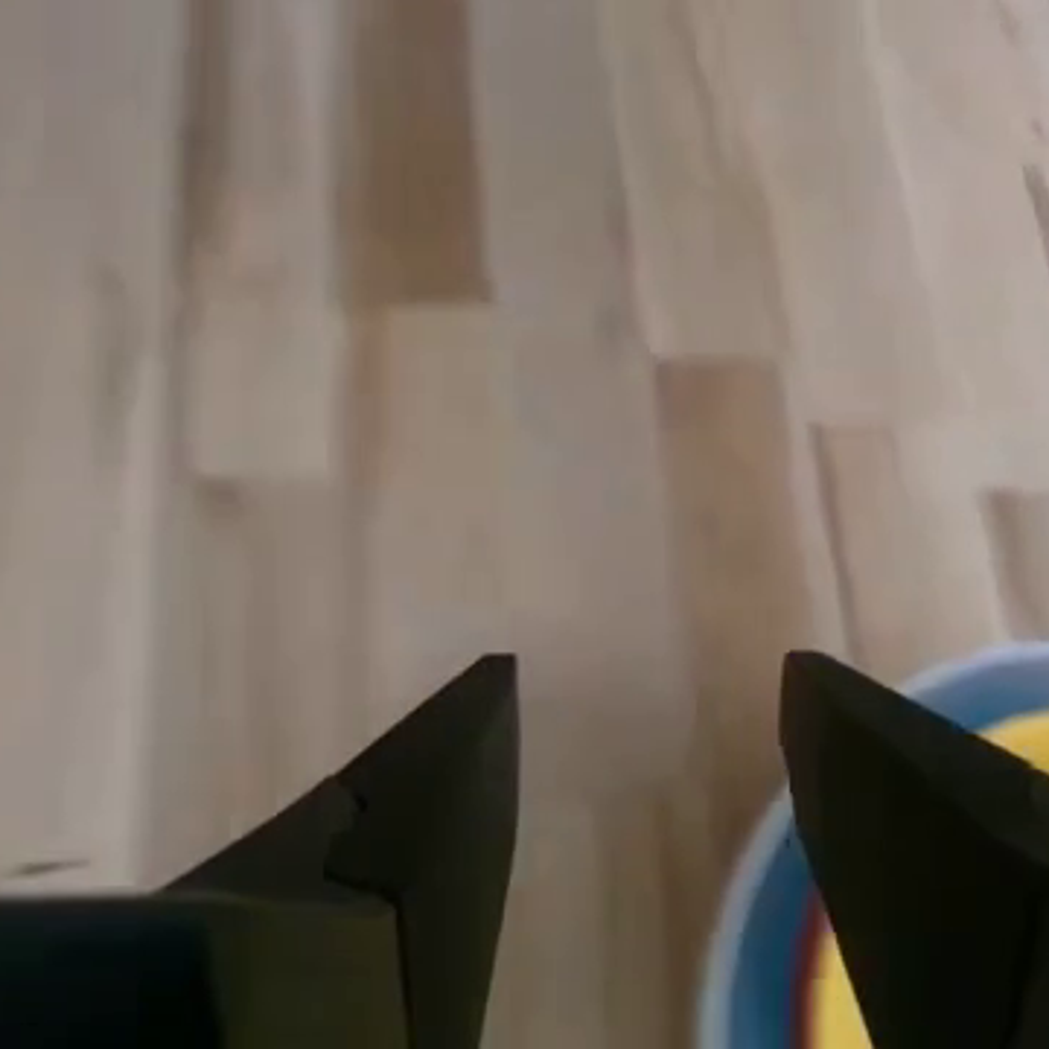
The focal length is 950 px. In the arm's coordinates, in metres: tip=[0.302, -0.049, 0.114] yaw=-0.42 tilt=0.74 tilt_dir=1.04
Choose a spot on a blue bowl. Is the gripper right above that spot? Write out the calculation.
Blue bowl: at (1000, 686)
Spot straight below the gripper: (563, 802)
Error right in the image ≈ 0.084 m
Error up in the image ≈ 0.018 m
Image right, in the arm's axes = (cos(yaw), sin(yaw)) = (cos(-0.42), sin(-0.42)) = (0.913, -0.408)
Image up, in the arm's axes = (-sin(yaw), cos(yaw)) = (0.408, 0.913)
Move = error right × image right + error up × image up = 0.084 × (0.913, -0.408) + 0.018 × (0.408, 0.913) = (0.084, -0.018) m
New position = tip + move = (0.302, -0.049) + (0.084, -0.018) = (0.386, -0.067) m
Length of the move = √(0.084² + (-0.018)²) = 0.086 m
Lined up (within 0.02 m)? 0.086 ≥ 0.02, so no
